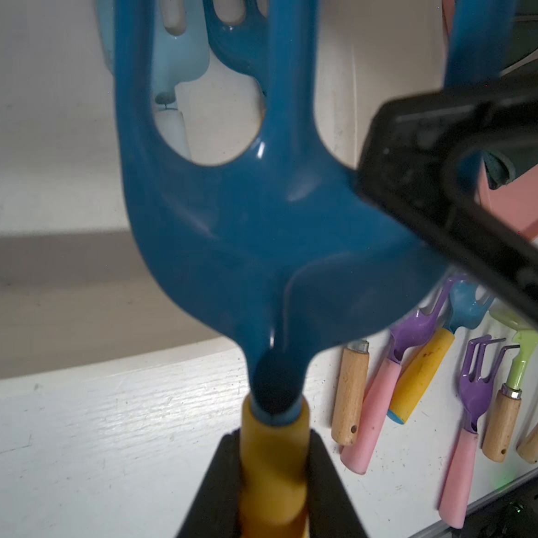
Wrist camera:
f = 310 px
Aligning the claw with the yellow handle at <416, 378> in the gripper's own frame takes 0.14 meters to the right and 0.14 meters down.
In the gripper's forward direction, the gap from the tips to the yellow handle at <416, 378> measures 0.16 meters.
